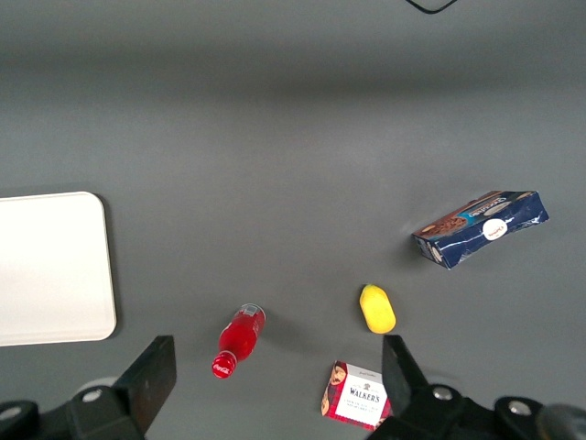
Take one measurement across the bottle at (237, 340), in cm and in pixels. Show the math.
True size ≈ 5.2 cm
Opposite edges: (221, 333), (253, 348)
Size in pixels = sqrt((253 - 221)^2 + (348 - 333)^2) = 35 px
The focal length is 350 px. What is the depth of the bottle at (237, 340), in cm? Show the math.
Depth = focal length * true size / size in pixels = 350 * 5.2 / 35 = 52.0 cm
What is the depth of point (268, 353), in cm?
62.9
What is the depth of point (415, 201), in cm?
60.2
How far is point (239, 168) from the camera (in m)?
0.610
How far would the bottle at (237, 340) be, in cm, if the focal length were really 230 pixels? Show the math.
Depth = focal length * true size / size in pixels = 230 * 5.2 / 35 = 34.2 cm
